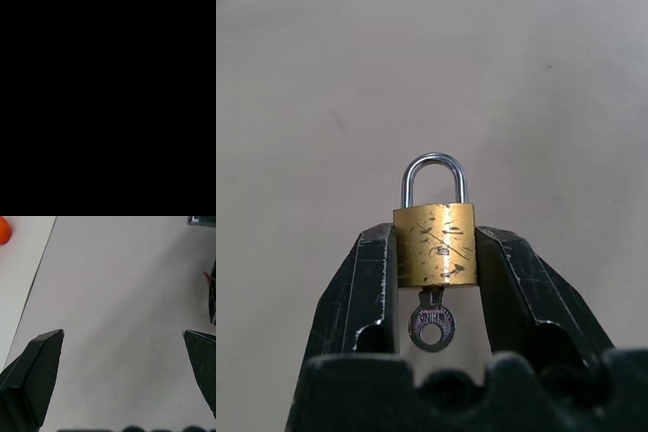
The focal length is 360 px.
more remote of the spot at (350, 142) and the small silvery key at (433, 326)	The spot at (350, 142).
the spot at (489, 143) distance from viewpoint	15.1 cm.
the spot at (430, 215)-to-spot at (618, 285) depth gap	4.0 cm.
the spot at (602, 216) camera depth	14.8 cm.
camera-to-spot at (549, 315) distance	6.4 cm.
